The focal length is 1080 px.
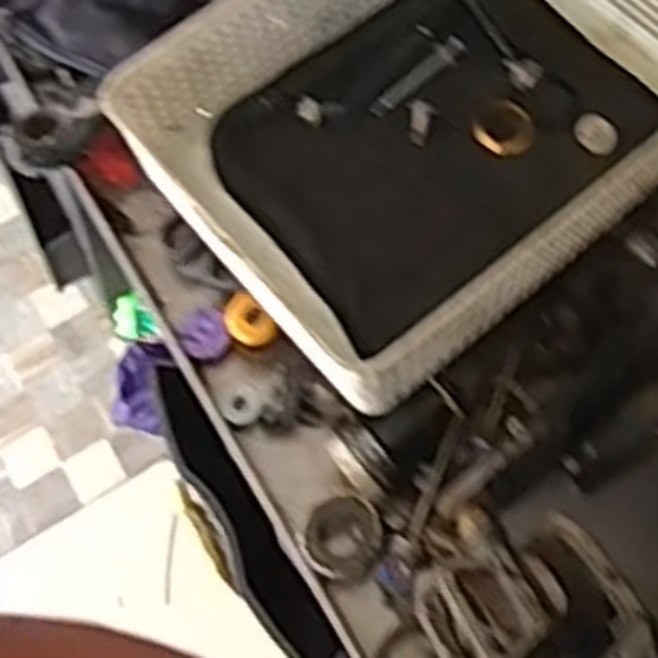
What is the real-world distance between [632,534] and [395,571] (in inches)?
5.46

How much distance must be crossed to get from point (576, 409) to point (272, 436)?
18.5 centimetres

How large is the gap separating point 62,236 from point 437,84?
80.4cm

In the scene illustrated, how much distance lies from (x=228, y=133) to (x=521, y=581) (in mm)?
319

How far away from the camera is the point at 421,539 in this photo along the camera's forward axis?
2.003ft

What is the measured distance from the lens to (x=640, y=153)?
0.572 meters

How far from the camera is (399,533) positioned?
2.026 ft

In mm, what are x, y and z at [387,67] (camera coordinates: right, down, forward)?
(38, -170, 686)

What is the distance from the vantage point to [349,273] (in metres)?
0.657

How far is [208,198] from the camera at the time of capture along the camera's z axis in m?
0.689

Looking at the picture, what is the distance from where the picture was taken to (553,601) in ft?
1.868

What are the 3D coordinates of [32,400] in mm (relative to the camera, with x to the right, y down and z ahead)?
(-410, 93, 1577)

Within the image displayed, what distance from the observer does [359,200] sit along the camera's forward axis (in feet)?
2.200

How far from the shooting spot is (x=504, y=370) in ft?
2.124

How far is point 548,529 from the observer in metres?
0.609

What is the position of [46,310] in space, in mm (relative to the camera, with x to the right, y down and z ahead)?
(-408, -32, 1618)
